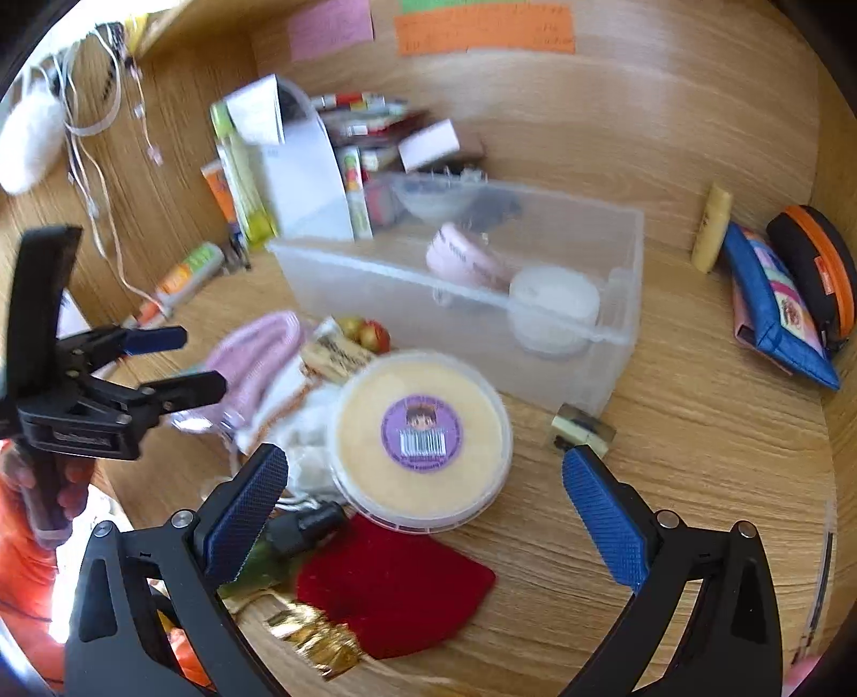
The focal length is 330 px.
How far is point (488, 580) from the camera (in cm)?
12.5
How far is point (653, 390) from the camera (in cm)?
18.4
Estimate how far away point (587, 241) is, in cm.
24.4
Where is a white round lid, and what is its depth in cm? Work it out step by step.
Position in the image: (421, 429)
Opposite edges: (336, 408), (506, 478)
Apparent size = √((506 − 336)² + (478 − 408)²) = 184 px
Actual size ≈ 6.6 cm
Depth = focal length × actual size ÷ apparent size = 330 × 6.6 ÷ 184 = 11.8 cm
